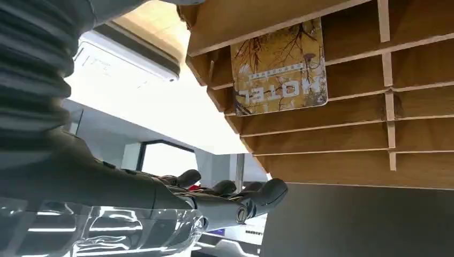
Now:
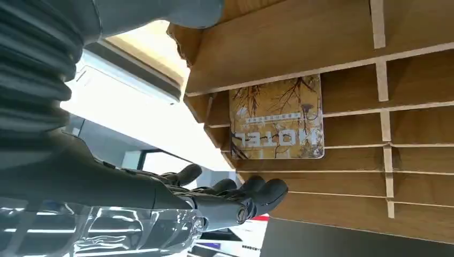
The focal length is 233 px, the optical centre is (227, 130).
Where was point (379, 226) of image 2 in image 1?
[382, 180]
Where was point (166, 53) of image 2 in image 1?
[162, 27]
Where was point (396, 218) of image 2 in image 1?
[398, 170]
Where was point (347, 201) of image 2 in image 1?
[349, 159]
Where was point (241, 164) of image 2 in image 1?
[245, 125]
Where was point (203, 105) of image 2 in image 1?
[205, 68]
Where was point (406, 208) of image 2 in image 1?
[407, 159]
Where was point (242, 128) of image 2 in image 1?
[246, 85]
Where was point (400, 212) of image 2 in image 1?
[401, 163]
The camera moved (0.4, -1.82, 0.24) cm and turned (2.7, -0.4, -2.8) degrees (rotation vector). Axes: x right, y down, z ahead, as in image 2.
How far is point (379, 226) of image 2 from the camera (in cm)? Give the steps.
Same point in image 1: (382, 180)
Lens distortion: small
Without the rotation = (382, 180) rotated by (-2.7, 0.4, 2.8) degrees = (383, 200)
Shift in y = 200 - 226 = -26 px
Pixels from centre = 200 - 130 = 70 px
Depth = (focal length * move down - pixels from centre * move ahead) / shift = (233 * (-1.82) - 70 * 0.24) / (-26) = (-424.06 - 16.8) / (-26) = -440.86 / (-26) = 17.0 cm
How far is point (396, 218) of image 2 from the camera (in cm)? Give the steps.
Same point in image 1: (398, 170)
Lens distortion: small
Without the rotation = (398, 170) rotated by (-2.7, 0.4, 2.8) degrees = (400, 190)
Shift in y = 190 - 218 = -28 px
Pixels from centre = 190 - 130 = 60 px
Depth = (focal length * move down - pixels from centre * move ahead) / shift = (233 * (-1.82) - 60 * 0.24) / (-28) = (-424.06 - 14.4) / (-28) = -438.46 / (-28) = 15.7 cm
